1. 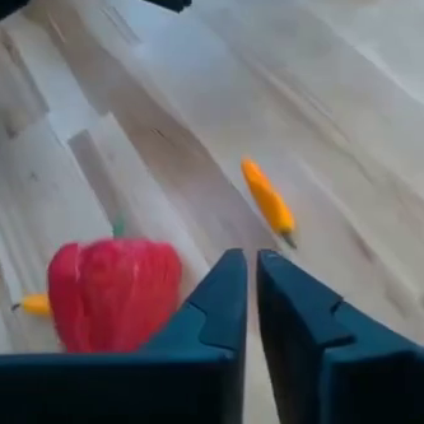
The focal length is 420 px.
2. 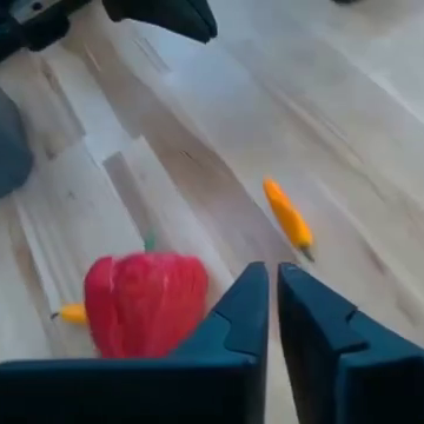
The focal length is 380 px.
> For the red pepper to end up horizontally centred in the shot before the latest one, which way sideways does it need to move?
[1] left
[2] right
[2] right
